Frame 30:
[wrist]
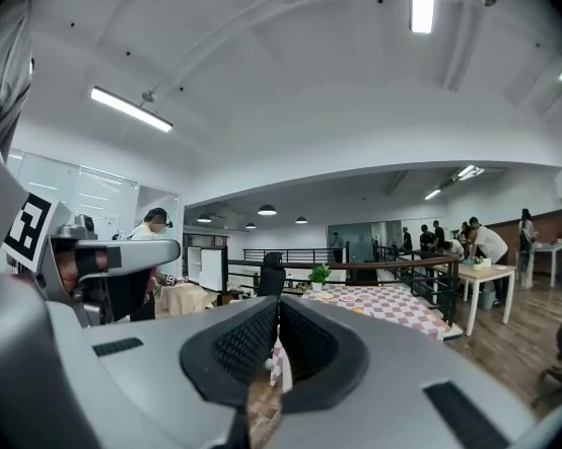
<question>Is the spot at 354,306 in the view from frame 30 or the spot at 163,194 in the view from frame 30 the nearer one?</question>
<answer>The spot at 354,306 in the view from frame 30.</answer>
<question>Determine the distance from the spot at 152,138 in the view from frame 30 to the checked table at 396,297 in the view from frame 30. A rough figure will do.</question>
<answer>4.5 m.</answer>
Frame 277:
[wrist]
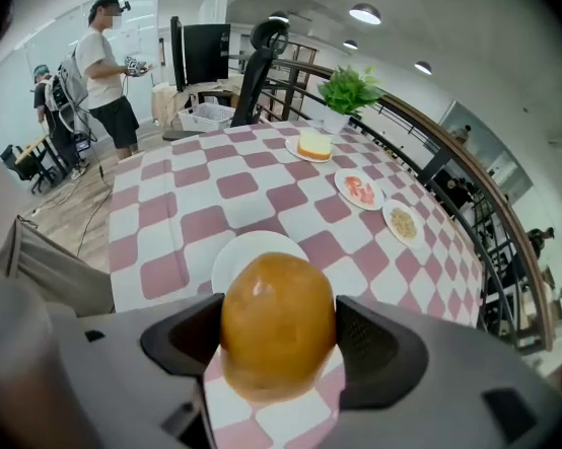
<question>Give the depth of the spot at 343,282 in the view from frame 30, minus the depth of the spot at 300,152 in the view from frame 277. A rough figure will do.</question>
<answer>1.3 m.</answer>
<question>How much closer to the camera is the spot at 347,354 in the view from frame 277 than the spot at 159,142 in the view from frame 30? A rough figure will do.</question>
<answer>2.4 m.</answer>
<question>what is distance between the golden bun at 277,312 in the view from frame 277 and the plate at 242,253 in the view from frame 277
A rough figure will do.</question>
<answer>0.2 m.</answer>
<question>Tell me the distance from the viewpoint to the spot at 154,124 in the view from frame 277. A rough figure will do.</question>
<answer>1.7 m.</answer>
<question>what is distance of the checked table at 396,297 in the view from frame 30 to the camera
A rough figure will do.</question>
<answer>1.1 m.</answer>
